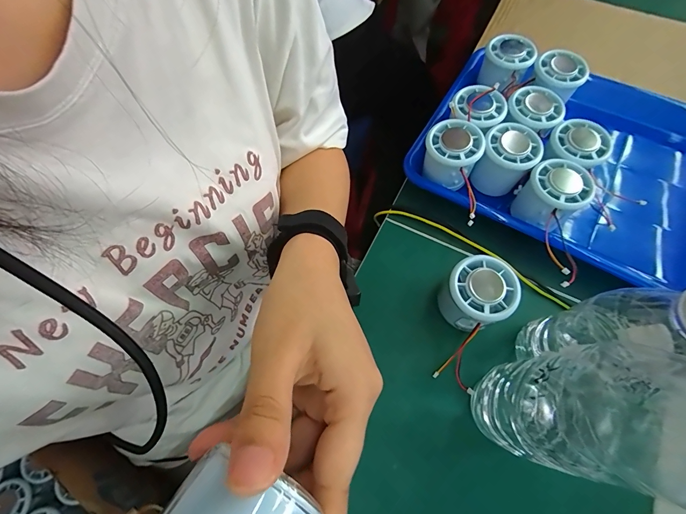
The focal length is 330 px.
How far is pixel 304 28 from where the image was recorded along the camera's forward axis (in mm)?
237

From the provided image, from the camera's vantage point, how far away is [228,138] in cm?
21.1

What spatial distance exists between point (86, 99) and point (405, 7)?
1146 millimetres

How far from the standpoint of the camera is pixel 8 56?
12.0 centimetres

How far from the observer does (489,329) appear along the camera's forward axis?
0.320m

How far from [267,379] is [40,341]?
0.404 ft

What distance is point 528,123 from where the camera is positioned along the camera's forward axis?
1.118 ft

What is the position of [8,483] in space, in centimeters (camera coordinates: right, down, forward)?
(-43.8, 29.6, 43.3)

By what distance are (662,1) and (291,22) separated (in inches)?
28.52

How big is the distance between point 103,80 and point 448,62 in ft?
4.664

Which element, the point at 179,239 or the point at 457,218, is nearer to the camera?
the point at 179,239

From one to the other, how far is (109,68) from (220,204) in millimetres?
88

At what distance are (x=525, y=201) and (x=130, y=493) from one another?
1.834 ft

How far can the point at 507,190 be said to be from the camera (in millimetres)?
361

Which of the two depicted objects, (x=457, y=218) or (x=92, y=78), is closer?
(x=92, y=78)

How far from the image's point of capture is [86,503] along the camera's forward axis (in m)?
0.336

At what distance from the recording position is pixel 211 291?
273mm

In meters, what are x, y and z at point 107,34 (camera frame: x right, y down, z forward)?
(-0.104, -0.098, 0.146)

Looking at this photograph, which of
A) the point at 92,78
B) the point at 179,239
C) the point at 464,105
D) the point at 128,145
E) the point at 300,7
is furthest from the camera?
the point at 464,105

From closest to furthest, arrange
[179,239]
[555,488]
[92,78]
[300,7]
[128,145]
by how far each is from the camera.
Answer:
[92,78]
[128,145]
[179,239]
[300,7]
[555,488]

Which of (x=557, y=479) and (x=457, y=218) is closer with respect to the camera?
(x=557, y=479)

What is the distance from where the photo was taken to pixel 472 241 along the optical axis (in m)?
0.345

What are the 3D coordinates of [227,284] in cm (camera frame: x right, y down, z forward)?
(-10.1, 2.4, 28.9)
